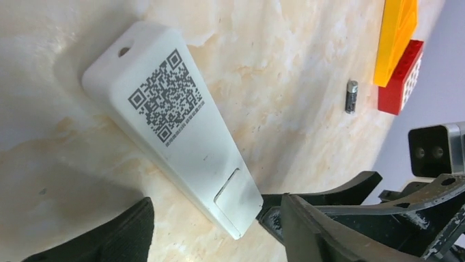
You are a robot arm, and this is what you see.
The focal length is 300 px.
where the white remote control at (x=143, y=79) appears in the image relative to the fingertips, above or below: Above.
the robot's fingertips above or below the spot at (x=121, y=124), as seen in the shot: Below.
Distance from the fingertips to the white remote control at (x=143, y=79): 0.074 meters.
